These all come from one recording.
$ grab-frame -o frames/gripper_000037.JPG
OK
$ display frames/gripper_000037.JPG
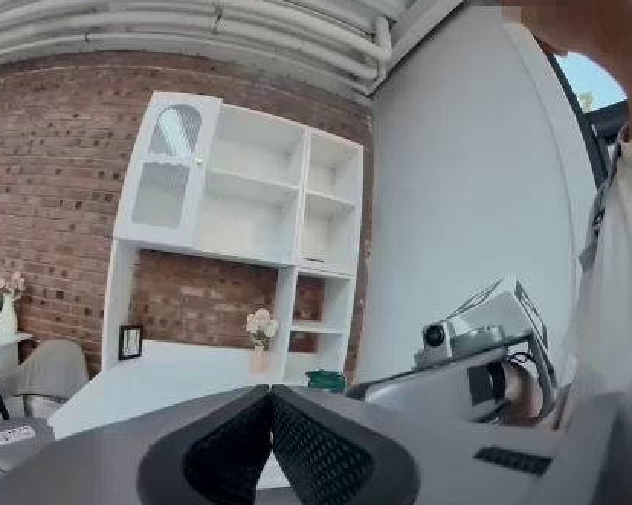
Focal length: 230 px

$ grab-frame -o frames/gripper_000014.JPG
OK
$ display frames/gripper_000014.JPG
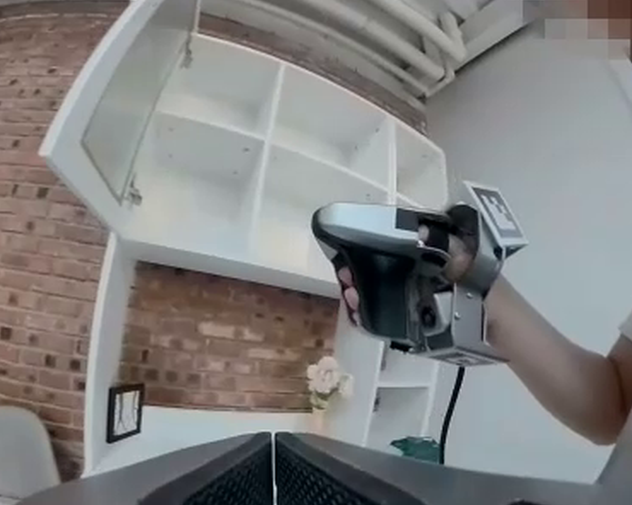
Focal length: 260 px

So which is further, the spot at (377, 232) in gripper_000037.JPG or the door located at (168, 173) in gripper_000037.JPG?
The spot at (377, 232) in gripper_000037.JPG
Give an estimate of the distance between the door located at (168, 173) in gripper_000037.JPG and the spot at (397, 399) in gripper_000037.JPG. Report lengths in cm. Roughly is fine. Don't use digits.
Ninety-five centimetres
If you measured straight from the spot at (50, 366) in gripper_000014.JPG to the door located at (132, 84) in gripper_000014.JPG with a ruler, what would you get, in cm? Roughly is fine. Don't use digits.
Eighty-one centimetres
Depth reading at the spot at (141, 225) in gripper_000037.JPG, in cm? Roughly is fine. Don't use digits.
Sixty-seven centimetres
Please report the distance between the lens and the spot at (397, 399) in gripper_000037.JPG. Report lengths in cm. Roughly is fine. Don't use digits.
Nine centimetres
